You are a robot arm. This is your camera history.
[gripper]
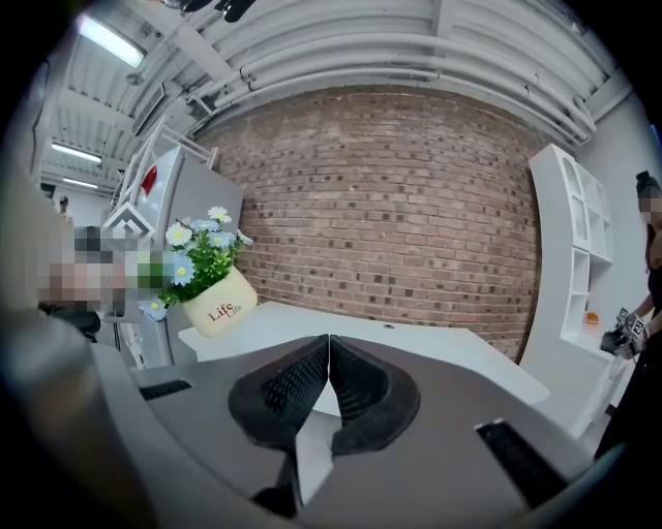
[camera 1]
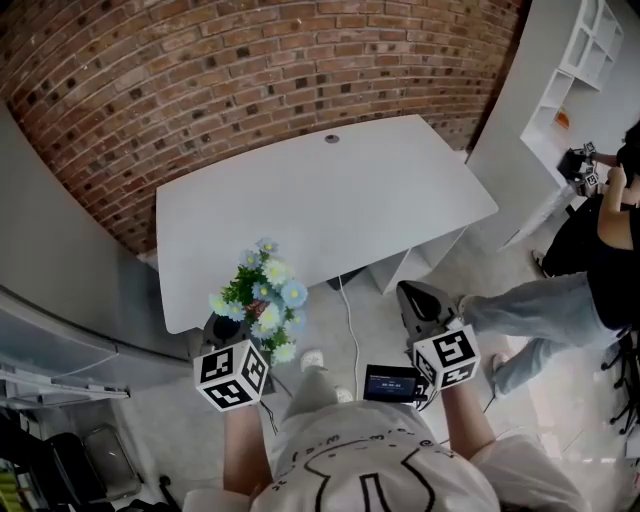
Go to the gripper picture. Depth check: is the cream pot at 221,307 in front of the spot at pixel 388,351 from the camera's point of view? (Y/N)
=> N
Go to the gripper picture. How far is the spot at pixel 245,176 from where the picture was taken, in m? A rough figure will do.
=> 1.06 meters.
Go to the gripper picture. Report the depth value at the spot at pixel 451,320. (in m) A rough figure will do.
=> 0.73 meters, roughly.
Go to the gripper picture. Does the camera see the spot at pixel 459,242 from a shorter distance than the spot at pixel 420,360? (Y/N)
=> N
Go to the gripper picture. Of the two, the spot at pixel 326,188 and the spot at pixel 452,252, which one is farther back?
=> It's the spot at pixel 326,188.
